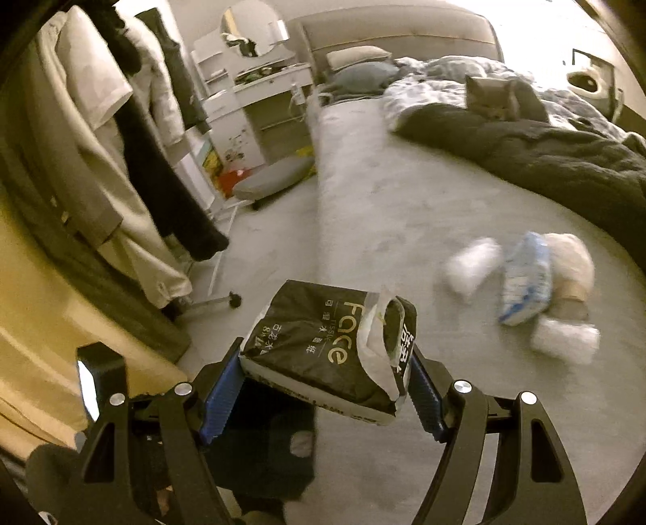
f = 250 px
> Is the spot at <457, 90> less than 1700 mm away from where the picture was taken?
Yes.
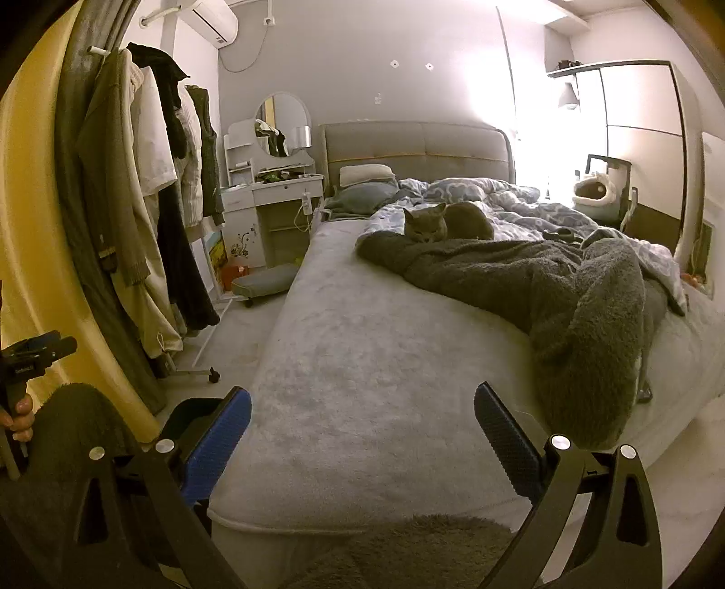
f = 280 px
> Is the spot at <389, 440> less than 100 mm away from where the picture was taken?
No.
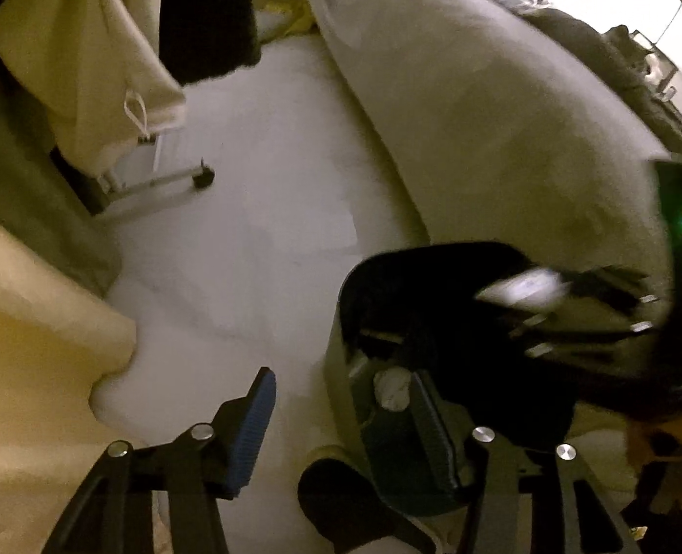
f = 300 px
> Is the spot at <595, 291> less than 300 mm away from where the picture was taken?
Yes.
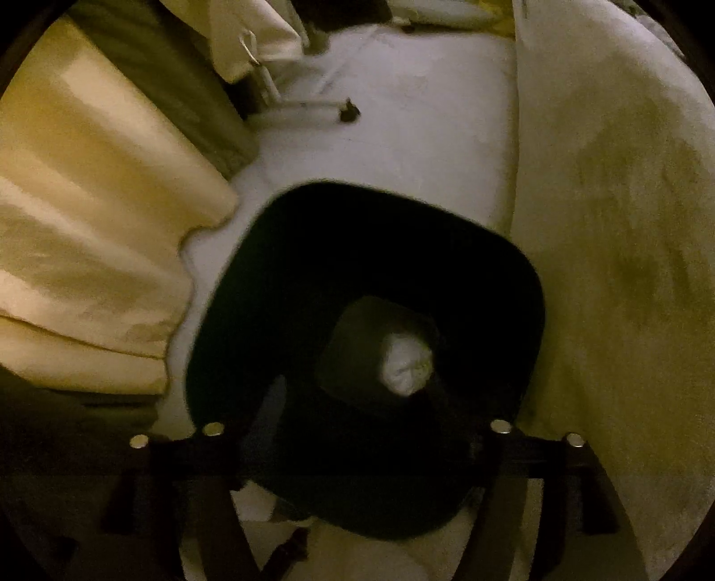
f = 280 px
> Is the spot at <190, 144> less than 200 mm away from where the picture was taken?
No.
